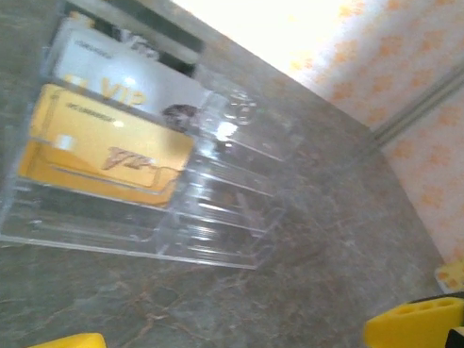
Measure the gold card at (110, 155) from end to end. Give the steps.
Real span ≈ 8.9 cm
Opposite edges: (31, 127), (175, 179)
Span in the image = √((175 − 31)² + (179 − 127)²) = 153 px
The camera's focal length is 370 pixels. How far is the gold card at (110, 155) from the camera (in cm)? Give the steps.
Depth = focal length × real span / span in the image = 370 × 8.9 / 153 = 21.5 cm
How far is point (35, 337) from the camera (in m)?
0.19
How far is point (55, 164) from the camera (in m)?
0.21
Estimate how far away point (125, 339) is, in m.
0.22
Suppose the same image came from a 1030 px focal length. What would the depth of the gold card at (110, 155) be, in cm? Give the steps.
Depth = focal length × real span / span in the image = 1030 × 8.9 / 153 = 59.9 cm
